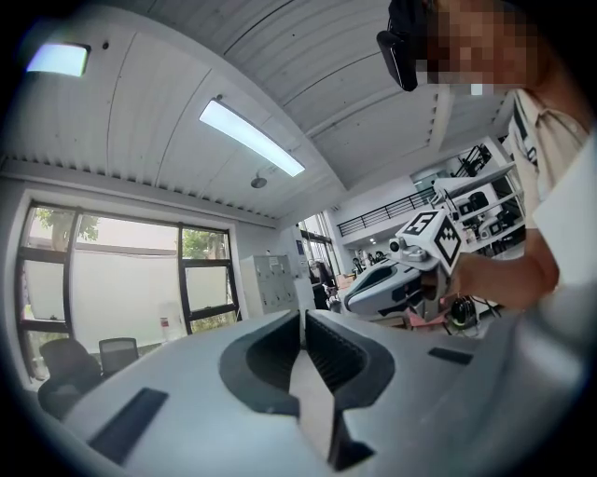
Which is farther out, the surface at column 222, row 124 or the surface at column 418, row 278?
surface at column 222, row 124
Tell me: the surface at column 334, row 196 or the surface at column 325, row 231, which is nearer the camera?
surface at column 334, row 196
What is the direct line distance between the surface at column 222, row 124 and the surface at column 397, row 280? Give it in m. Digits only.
1.37
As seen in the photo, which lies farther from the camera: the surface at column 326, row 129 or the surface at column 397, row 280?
surface at column 326, row 129
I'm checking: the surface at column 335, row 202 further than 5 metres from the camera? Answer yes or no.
No.
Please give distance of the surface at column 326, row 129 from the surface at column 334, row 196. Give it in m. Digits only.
1.41
